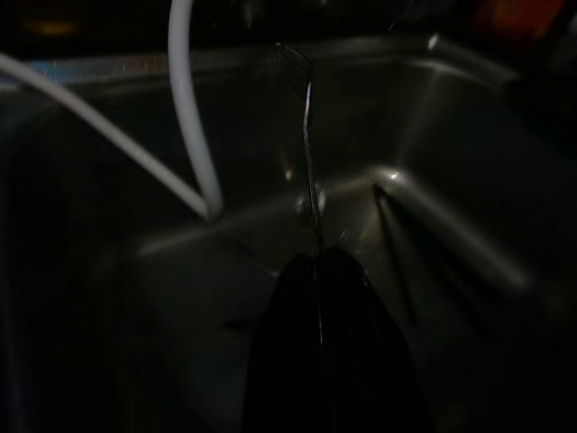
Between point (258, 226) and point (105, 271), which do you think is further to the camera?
point (258, 226)

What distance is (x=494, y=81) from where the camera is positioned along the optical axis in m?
0.450

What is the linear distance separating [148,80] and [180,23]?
139 mm

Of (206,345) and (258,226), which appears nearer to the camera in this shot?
(206,345)

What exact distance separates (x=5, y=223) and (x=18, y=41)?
172 mm

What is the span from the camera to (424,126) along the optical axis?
1.666 ft

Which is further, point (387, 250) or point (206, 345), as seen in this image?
point (387, 250)

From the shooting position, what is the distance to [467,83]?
0.464 m

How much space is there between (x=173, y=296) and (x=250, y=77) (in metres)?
0.239

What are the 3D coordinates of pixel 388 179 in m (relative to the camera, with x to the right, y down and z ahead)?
(0.146, -0.053, 0.555)

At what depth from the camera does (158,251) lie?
16.18 inches

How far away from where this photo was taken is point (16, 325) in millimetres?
143

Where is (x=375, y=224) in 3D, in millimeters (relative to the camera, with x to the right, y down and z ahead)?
(117, 14, 515)

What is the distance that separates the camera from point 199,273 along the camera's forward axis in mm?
412

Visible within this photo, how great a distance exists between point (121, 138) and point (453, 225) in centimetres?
42.7

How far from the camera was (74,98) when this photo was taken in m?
0.271

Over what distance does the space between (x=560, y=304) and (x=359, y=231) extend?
0.249 meters

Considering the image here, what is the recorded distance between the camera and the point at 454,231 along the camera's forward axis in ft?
1.651

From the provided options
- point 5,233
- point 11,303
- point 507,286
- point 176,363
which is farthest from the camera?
point 507,286

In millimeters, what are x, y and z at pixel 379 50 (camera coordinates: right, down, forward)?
(108, -201, 451)

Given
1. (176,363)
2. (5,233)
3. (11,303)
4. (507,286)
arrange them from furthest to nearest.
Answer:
(507,286), (176,363), (5,233), (11,303)

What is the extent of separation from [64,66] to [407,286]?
1.367ft

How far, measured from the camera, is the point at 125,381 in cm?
29.9
